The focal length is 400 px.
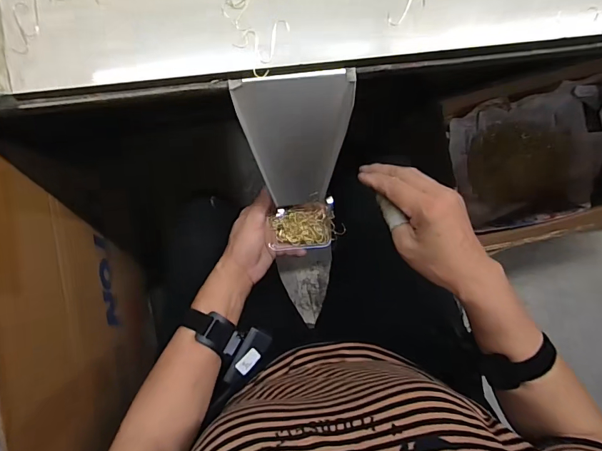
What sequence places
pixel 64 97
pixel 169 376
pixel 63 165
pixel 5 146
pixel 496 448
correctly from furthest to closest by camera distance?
pixel 63 165
pixel 5 146
pixel 169 376
pixel 64 97
pixel 496 448

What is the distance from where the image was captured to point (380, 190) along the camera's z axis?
36.4 centimetres

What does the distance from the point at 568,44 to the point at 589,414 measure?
348 mm

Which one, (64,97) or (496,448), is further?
(64,97)

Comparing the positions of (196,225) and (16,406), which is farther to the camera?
(196,225)

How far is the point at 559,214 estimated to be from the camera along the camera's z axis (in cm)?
91.2

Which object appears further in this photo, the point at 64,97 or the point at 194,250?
the point at 194,250

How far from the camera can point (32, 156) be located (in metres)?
0.526

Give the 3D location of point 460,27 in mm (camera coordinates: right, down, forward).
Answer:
(146, -182, 369)

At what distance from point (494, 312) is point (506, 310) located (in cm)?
1.3

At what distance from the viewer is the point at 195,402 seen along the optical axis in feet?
1.354

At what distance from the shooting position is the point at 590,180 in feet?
3.385

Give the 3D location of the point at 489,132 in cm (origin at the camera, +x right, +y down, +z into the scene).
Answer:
(48.0, -23.7, 102.1)

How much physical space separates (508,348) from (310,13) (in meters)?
0.347

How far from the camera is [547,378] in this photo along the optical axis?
36.7 centimetres

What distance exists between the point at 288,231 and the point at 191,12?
269mm

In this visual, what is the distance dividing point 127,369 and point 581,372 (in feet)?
4.559

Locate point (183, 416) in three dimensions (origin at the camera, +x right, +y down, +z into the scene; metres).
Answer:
(-0.116, 0.189, 0.398)

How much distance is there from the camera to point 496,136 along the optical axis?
1017mm

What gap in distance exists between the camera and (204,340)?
435mm

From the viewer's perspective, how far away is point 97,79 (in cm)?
35.0

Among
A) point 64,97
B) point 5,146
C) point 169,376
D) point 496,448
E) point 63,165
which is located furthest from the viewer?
point 63,165

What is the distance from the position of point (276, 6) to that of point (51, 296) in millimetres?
402
